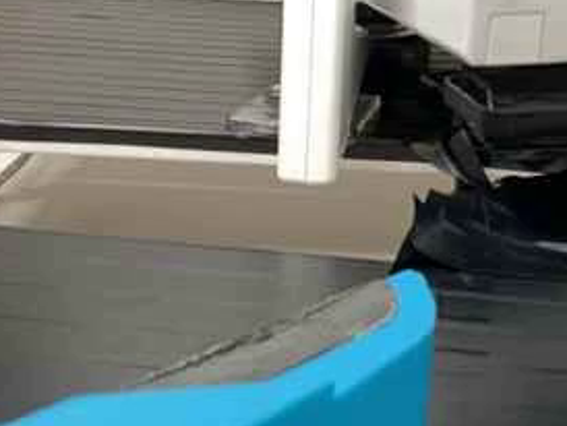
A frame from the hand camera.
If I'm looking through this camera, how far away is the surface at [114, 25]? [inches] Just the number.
21.4
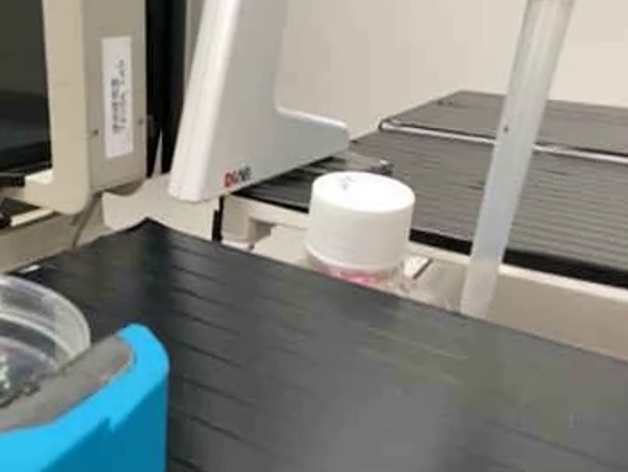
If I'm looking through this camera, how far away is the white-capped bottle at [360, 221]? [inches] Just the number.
11.6
